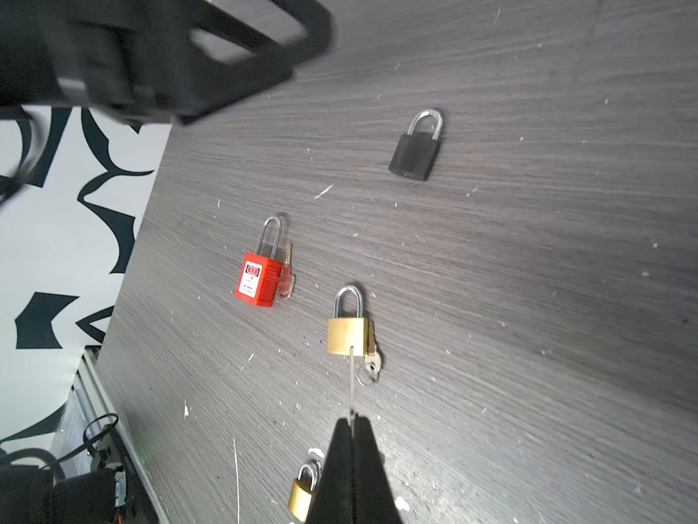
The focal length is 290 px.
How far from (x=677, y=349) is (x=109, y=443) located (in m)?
0.608

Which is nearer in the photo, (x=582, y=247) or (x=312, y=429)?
(x=582, y=247)

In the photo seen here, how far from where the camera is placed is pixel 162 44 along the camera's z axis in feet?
0.343

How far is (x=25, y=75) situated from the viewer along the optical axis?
0.107 meters

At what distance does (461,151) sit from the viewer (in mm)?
216

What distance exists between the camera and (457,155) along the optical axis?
21.8cm

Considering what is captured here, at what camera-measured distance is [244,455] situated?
28.3cm

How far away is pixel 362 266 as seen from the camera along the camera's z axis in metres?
0.247

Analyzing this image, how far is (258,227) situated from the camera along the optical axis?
34.0 cm

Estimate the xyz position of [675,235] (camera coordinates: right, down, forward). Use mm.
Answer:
(162, -12, 143)

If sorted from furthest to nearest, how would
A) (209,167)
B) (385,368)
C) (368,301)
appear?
(209,167) → (368,301) → (385,368)

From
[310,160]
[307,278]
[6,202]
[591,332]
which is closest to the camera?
[591,332]

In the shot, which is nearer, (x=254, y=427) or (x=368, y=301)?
(x=368, y=301)

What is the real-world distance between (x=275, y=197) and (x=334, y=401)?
0.697 feet

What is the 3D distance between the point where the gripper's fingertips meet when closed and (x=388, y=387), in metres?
0.127

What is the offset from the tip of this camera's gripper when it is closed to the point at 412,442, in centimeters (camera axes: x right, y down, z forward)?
(4.2, 6.2, 10.2)

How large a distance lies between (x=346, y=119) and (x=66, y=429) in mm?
727

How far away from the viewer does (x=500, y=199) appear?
0.637 feet

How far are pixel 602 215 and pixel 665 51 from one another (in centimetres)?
9.0

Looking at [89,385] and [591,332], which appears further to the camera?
[89,385]

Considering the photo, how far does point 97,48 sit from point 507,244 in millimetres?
213

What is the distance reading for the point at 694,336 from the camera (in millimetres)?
133

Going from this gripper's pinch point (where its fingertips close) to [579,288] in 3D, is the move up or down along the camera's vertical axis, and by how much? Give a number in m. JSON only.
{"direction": "up", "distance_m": 0.037}

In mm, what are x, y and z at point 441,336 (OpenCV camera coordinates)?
(63, 48, 198)

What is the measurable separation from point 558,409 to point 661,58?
0.188 m

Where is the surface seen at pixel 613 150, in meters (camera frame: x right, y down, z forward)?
(0.150, -0.059, 0.164)

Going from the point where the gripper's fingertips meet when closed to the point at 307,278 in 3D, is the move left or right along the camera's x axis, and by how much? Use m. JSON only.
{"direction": "left", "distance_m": 0.040}
